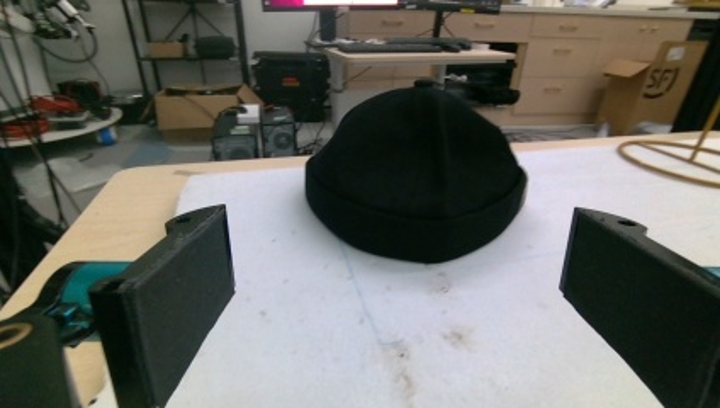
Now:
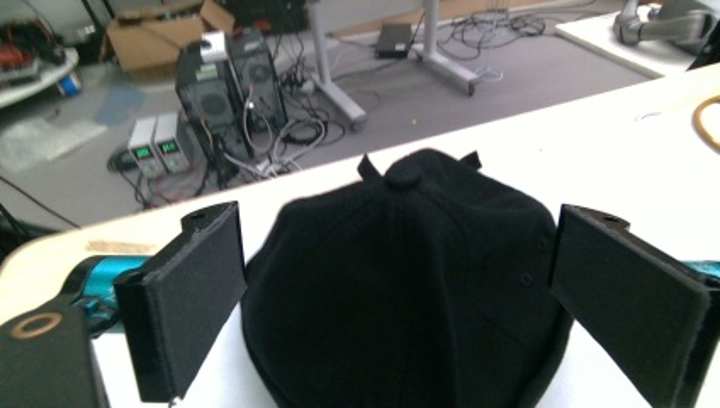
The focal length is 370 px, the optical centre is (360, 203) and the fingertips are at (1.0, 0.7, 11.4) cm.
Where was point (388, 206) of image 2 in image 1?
[414, 92]
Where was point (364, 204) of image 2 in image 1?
[401, 93]
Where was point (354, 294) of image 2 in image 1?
[389, 138]
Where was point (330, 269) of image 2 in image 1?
[375, 126]
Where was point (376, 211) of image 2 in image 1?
[407, 95]
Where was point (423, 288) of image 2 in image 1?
[431, 132]
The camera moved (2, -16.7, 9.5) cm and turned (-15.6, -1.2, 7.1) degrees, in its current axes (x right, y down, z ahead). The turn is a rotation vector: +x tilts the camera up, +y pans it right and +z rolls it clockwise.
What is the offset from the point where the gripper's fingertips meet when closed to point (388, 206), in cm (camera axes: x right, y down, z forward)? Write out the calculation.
In image 1: (414, 92)
Lens distortion: small
With the camera's turn undone = (414, 92) rotated by (15.6, 1.2, -7.1) degrees = (407, -39)
Parallax in y = -39 - 206 = -245 px
Pixels from centre = -39 - 203 = -242 px
Depth = (focal length * move down - pixels from centre * move ahead) / parallax = (370 * (-16.7) - (-242) * 9.5) / (-245) = (-6179 - (-2299)) / (-245) = -3880 / (-245) = 15.8 cm
Right of the camera = (x - centre x) * depth / focal length = (388 - 360) * 15.8 / 370 = 1.2 cm
Down from the camera = (y - centre y) * depth / focal length = (206 - 203) * 15.8 / 370 = 0.1 cm
Offset = (right, down, depth) - fingertips = (1.2, 0.1, 15.8) - (1.0, 0.7, 11.4) = (0.2, -0.6, 4.4) cm
Would closing now pinch that exact spot? no
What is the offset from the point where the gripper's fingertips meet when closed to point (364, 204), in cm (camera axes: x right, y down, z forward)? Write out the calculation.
In image 1: (401, 93)
Lens distortion: small
With the camera's turn undone = (401, 93) rotated by (15.6, 1.2, -7.1) degrees = (392, -35)
Parallax in y = -35 - 204 = -239 px
Pixels from centre = -35 - 203 = -238 px
Depth = (focal length * move down - pixels from centre * move ahead) / parallax = (370 * (-16.7) - (-238) * 9.5) / (-239) = (-6179 - (-2261)) / (-239) = -3918 / (-239) = 16.4 cm
Right of the camera = (x - centre x) * depth / focal length = (364 - 360) * 16.4 / 370 = 0.2 cm
Down from the camera = (y - centre y) * depth / focal length = (204 - 203) * 16.4 / 370 = 0.0 cm
Offset = (right, down, depth) - fingertips = (0.2, 0.0, 16.4) - (1.0, 0.7, 11.4) = (-0.8, -0.7, 5.0) cm
Would closing now pinch that exact spot? no
